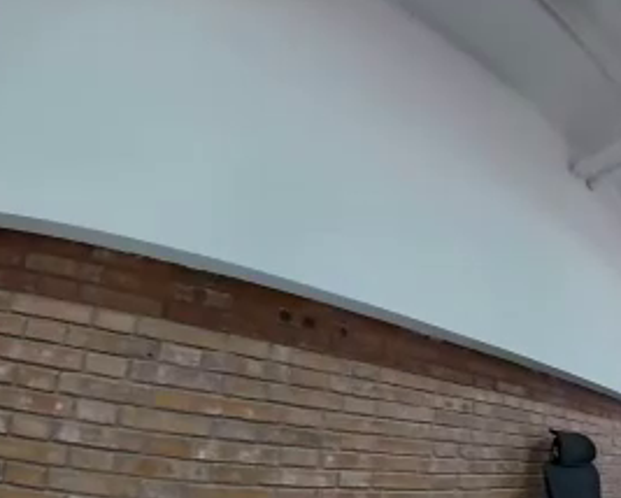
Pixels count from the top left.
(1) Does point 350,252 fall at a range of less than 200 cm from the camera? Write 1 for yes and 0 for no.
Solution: 1
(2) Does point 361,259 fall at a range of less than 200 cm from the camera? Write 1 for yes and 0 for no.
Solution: 1
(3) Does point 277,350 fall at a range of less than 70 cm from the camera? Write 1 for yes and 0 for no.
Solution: 0
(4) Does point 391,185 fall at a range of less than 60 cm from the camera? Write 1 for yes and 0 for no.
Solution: 0
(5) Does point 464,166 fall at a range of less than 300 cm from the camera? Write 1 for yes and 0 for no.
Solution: 1
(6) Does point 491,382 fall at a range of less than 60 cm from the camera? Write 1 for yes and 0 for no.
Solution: 0
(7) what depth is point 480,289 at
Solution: 118.2 cm
